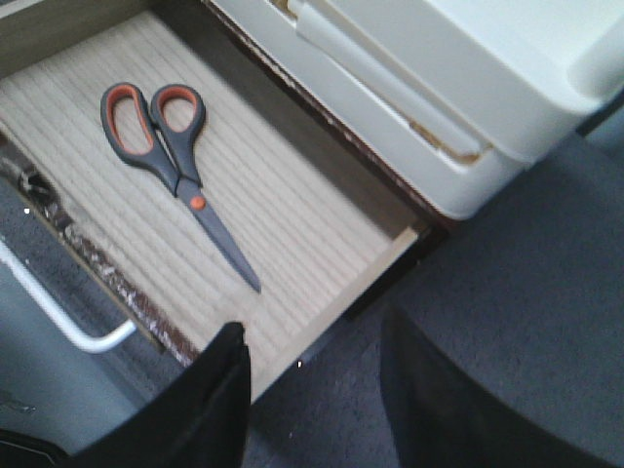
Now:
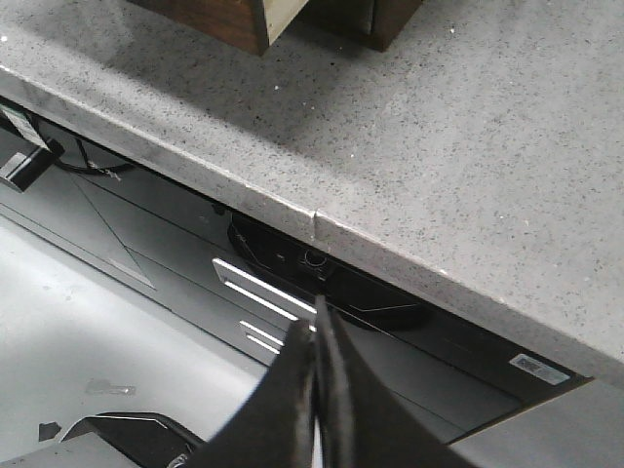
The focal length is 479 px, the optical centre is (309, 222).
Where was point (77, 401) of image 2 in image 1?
out of view
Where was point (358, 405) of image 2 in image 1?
on the gripper
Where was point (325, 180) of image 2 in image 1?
out of view
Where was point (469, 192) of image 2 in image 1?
out of view
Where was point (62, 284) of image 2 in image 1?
out of view
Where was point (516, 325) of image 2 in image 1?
out of view
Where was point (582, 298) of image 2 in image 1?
out of view
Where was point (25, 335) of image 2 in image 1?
out of view
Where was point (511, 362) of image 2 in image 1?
out of view
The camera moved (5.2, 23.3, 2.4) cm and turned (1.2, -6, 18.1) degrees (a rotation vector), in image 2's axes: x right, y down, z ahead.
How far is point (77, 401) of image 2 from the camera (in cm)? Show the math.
Same point in image 1: out of view, so can't triangulate
Depth by eye ≈ 110.7 cm
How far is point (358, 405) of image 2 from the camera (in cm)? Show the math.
Same point in image 1: it moves with the camera, so can't triangulate
Depth by eye ≈ 7.6 cm
